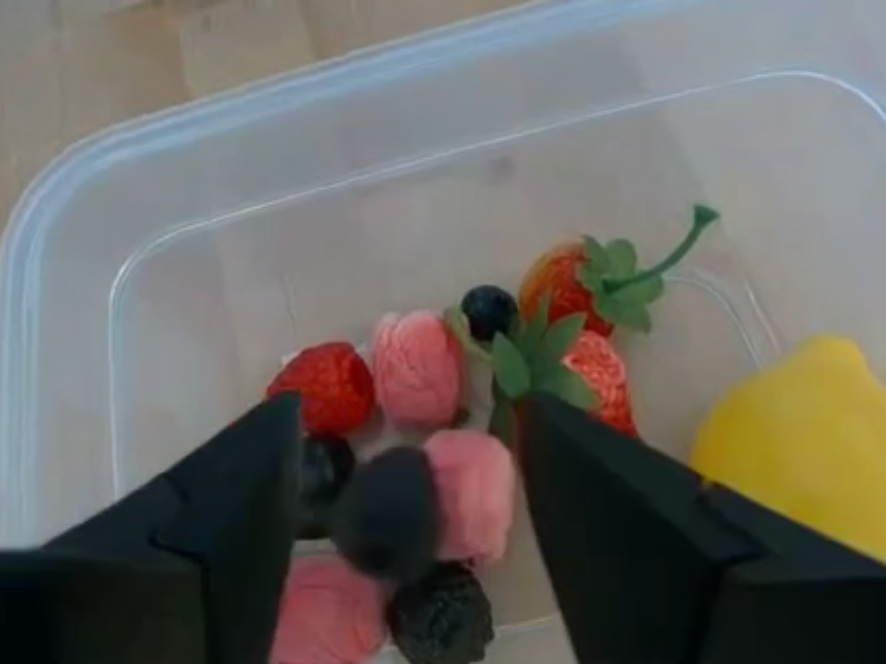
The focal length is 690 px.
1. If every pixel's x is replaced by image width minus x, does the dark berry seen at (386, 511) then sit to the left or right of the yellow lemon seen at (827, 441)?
Right.
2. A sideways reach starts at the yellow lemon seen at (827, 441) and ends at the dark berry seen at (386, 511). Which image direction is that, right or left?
Left.
